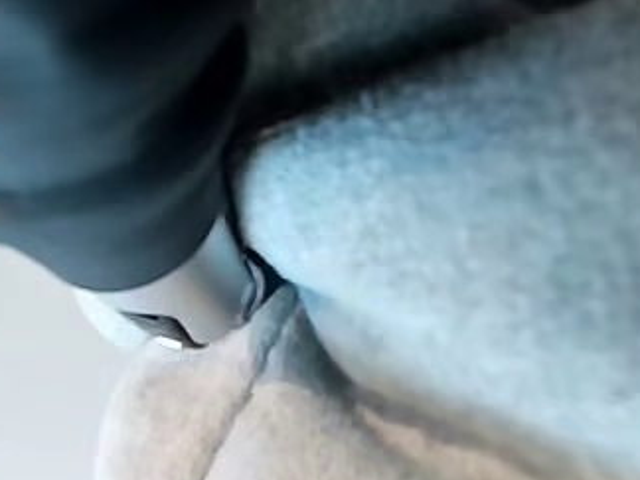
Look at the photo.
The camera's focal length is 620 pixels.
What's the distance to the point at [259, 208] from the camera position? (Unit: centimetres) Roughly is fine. The camera is 8 cm from the point at [259, 208].
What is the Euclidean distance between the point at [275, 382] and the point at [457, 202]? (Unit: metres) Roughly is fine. 0.04 m
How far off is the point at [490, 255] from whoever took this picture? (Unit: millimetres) That's 81 mm.
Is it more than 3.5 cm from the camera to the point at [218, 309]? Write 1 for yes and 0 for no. 1
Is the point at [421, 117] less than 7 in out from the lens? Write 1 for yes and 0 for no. 1
